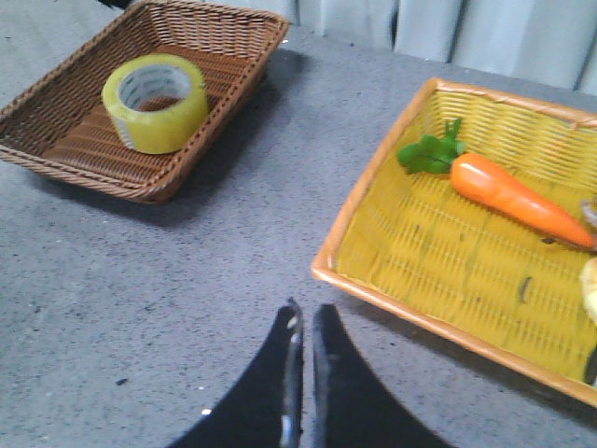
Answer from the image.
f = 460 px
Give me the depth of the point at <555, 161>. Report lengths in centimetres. 47.4
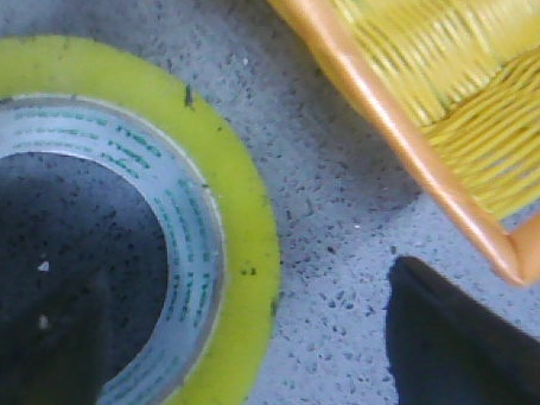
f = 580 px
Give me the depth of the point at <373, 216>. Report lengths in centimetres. 22.8
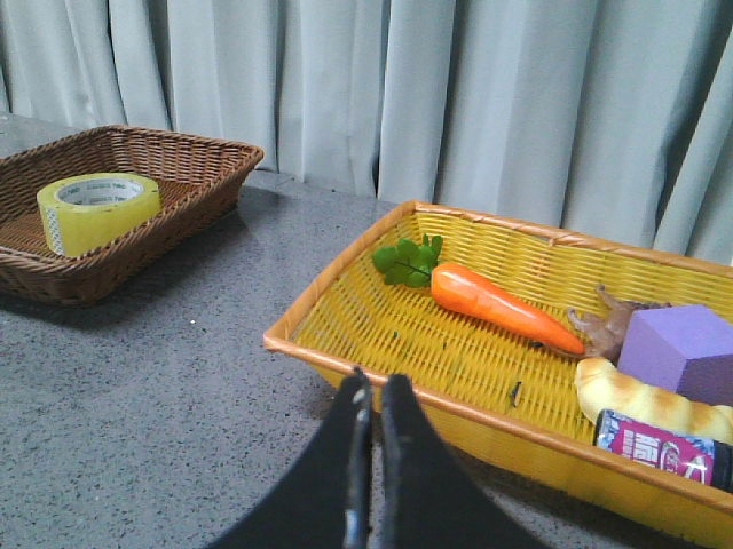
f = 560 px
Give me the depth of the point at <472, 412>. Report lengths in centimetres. 31.4
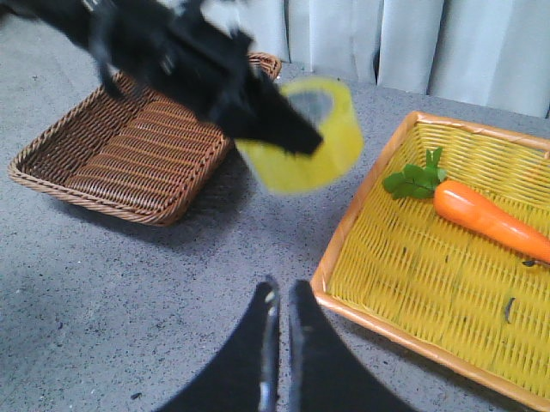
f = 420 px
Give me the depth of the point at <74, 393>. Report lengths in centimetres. 38.8
